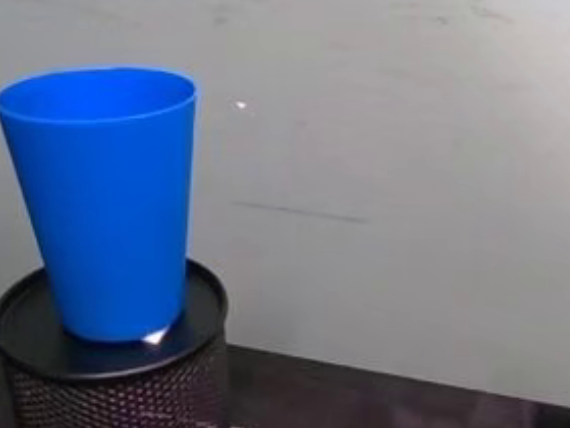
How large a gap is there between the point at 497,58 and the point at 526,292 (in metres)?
0.198

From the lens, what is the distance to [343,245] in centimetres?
69.9

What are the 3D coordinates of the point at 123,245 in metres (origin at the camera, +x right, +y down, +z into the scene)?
(-0.051, 0.010, 0.255)

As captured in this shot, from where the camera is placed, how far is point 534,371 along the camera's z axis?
68.8 cm

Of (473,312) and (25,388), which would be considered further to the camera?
(473,312)

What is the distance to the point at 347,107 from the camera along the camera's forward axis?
2.112 ft

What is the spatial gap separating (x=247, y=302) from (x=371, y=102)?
23.8 centimetres

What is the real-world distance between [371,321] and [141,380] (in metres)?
0.482

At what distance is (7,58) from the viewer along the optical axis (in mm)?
738

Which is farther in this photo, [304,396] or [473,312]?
[473,312]

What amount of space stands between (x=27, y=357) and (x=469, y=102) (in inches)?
16.91

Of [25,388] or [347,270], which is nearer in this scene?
[25,388]

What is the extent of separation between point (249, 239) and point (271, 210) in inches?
1.53

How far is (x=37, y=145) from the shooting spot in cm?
23.9

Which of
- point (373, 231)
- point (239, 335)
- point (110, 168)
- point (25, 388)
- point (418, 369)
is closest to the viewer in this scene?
point (110, 168)

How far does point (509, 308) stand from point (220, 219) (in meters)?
0.267

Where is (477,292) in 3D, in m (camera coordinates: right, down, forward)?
(0.164, 0.067, 0.673)

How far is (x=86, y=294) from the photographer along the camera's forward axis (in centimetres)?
26.5

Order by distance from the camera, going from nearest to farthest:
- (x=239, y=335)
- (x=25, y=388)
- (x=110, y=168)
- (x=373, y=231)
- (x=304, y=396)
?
(x=110, y=168)
(x=25, y=388)
(x=304, y=396)
(x=373, y=231)
(x=239, y=335)

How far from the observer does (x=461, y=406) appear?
0.388m

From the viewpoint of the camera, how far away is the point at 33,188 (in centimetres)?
25.0

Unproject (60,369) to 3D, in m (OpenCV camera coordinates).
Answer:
(-0.072, 0.050, 0.259)

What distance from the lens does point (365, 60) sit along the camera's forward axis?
622 mm
